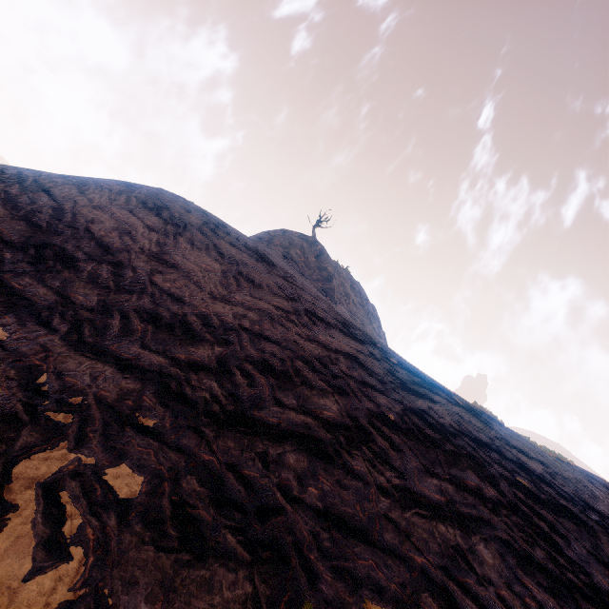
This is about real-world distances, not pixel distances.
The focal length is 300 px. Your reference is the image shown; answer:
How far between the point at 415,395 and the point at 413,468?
126 inches

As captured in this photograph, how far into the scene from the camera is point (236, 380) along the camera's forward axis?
6.20 m

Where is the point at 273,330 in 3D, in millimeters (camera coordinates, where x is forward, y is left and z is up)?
(8766, 890, -753)

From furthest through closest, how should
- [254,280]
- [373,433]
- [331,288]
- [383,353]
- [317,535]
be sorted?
[331,288] > [254,280] > [383,353] > [373,433] > [317,535]

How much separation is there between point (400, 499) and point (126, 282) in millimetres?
8121

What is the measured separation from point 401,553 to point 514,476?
425 cm

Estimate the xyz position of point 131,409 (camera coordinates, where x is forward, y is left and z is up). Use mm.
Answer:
(4543, 2577, -1569)

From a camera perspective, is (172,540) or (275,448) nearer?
(172,540)

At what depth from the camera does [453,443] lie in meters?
6.79

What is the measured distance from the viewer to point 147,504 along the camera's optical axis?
3.26 metres

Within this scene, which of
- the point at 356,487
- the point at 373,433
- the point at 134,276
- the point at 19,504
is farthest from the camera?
the point at 134,276

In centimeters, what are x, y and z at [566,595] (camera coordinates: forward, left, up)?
(421, -362, -402)

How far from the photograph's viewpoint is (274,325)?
356 inches

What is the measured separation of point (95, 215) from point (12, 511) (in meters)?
10.2

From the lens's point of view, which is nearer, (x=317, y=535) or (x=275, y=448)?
(x=317, y=535)

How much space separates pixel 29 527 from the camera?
2.58m

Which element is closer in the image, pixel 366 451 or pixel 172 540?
pixel 172 540

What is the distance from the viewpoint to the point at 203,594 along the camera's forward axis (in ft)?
8.89

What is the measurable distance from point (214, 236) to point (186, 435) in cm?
1100

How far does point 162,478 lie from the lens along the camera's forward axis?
366cm

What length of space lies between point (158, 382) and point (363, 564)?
13.6ft

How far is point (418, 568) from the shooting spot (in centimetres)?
374

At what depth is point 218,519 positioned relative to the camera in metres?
3.44
